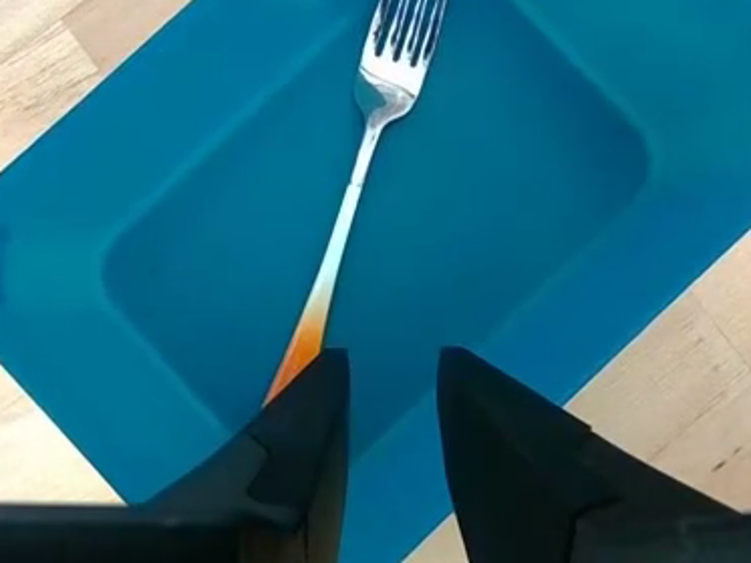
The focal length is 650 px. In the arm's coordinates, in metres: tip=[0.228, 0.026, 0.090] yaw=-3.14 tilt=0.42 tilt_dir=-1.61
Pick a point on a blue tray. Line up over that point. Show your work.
Blue tray: at (687, 153)
Going straight down, the gripper lands at: (357, 342)
Gap right in the picture ≈ 0.100 m
Gap up in the picture ≈ 0.058 m
Picture right, in the arm's axes = (cos(yaw), sin(yaw)) = (cos(-3.14), sin(-3.14)) = (-1.000, -0.002)
Picture up, in the arm's axes = (-sin(yaw), cos(yaw)) = (0.002, -1.000)
Move = gap right * picture right + gap up * picture up = 0.100 * (-1.000, -0.002) + 0.058 * (0.002, -1.000) = (-0.100, -0.058) m
Goal = tip + move = (0.228, 0.026) + (-0.100, -0.058) = (0.128, -0.032) m
Distance to move = sqrt((-0.100)^2 + (-0.058)^2) = 0.116 m
Already lined up (within 0.02 m)? 0.116 >= 0.02, so no
